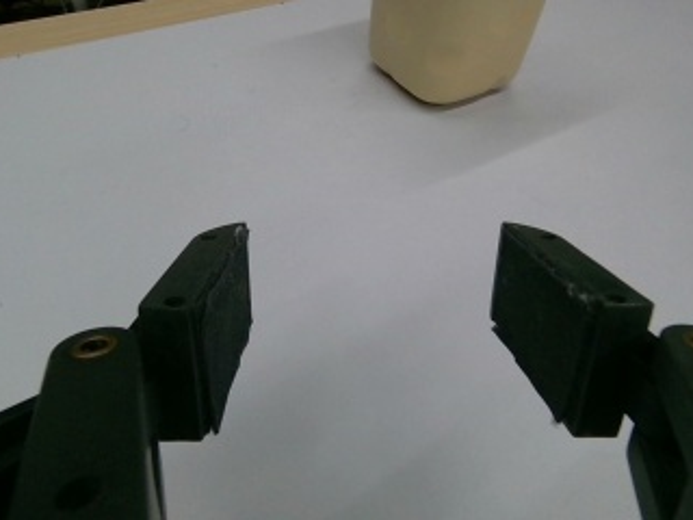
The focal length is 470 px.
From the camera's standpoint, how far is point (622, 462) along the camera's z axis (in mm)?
162

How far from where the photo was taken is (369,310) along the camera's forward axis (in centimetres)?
19.4

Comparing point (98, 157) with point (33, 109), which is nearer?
point (98, 157)

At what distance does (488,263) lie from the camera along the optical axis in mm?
216

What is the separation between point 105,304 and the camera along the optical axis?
0.605ft

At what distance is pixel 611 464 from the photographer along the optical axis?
0.161m

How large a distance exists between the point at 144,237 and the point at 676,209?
0.274 m

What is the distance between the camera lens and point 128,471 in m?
0.051

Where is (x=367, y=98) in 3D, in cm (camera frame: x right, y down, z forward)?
(1.3, -10.3, 29.9)

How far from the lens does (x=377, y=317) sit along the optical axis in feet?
0.629

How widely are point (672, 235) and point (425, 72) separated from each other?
0.160 meters

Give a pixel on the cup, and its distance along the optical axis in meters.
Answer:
[455, 44], 0.259 meters

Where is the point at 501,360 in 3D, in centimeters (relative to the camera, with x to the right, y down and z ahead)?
(6.1, 3.9, 18.4)

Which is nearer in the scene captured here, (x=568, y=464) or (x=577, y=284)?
(x=577, y=284)

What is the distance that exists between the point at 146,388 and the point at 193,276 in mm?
23

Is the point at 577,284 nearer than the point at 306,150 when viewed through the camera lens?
Yes

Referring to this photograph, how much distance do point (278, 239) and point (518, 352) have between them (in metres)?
0.137

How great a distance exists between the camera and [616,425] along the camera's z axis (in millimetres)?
81
